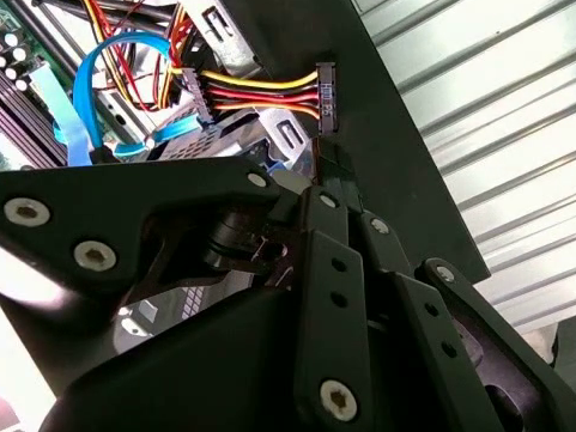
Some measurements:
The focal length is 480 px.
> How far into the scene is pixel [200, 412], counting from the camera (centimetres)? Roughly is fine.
The camera is 6 cm from pixel [200, 412].
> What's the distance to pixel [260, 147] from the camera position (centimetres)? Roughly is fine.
It's 21 cm away.
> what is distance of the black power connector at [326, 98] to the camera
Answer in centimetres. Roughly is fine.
Maybe 15 cm.
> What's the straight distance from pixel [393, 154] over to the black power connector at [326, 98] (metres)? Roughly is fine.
~0.04 m
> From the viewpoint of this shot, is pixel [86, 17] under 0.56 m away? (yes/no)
yes
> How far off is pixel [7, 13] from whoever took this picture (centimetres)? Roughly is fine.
The camera is 30 cm from pixel [7, 13].
